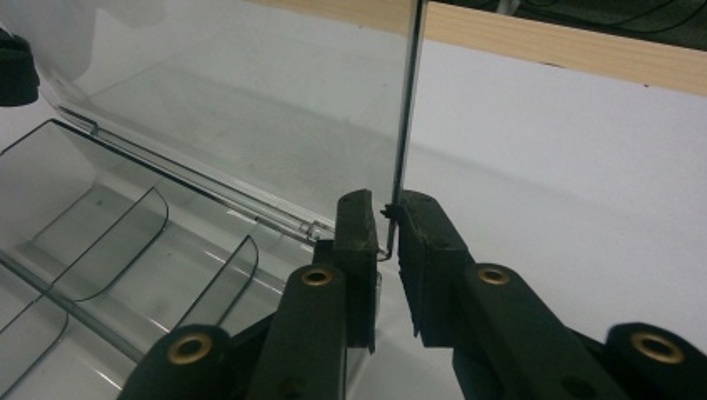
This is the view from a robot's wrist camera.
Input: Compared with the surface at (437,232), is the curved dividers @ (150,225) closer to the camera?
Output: No
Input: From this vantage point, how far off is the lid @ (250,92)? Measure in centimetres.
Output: It's roughly 9 cm from the lens.
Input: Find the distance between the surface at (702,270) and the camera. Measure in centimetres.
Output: The camera is 16 cm from the surface at (702,270).
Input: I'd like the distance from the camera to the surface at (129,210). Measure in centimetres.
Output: Around 20 cm.
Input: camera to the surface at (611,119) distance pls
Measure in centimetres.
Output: Approximately 21 cm.
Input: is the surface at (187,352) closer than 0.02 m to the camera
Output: No
